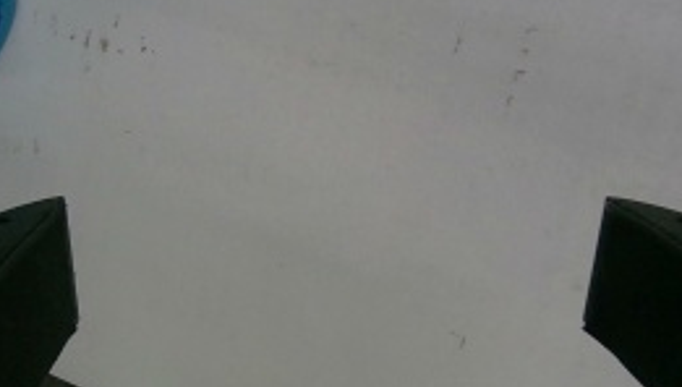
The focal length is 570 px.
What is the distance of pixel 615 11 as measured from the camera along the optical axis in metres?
0.236

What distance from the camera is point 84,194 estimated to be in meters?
0.286

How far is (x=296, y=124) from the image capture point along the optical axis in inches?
10.34

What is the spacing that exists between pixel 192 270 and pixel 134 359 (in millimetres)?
62

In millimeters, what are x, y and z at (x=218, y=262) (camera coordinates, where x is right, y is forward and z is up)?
(-61, 277, -34)

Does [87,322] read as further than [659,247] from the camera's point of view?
Yes

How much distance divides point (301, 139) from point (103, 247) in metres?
0.122

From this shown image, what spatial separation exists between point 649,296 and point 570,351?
18.0 cm

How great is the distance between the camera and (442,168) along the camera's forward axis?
0.254 metres

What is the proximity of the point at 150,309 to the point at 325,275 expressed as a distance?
96mm

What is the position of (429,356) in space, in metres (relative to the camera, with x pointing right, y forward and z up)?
(0.039, 0.264, -0.074)

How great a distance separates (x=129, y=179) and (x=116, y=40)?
7.0 cm

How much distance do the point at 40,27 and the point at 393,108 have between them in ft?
0.618

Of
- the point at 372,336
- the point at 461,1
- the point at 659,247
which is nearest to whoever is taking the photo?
the point at 659,247

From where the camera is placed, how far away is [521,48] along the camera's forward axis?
0.797ft

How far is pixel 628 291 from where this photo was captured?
0.306 ft

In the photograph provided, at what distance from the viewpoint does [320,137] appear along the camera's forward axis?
261 mm

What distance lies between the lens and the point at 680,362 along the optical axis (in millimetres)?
84

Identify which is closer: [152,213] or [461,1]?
[461,1]

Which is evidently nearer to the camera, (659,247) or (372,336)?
(659,247)

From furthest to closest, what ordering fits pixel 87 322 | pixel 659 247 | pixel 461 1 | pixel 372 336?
pixel 87 322 > pixel 372 336 > pixel 461 1 > pixel 659 247

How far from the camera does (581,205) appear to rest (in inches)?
9.67

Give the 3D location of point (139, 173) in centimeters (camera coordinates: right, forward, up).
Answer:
(-10.3, 27.9, 1.0)
